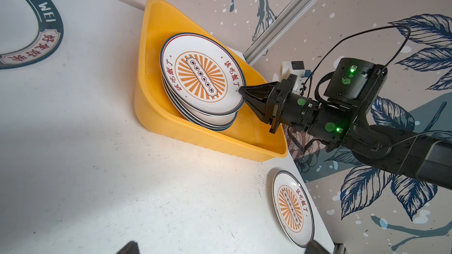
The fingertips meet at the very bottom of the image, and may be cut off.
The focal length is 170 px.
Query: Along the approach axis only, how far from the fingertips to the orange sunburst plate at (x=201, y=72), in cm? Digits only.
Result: 32.9
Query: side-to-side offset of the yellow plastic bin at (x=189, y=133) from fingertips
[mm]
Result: left by 46
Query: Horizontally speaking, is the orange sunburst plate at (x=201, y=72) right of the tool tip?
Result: no
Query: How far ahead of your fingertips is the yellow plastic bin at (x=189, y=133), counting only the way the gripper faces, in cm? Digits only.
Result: 18.9
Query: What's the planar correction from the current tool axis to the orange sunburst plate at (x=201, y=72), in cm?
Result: left by 3.7 and up by 6.1
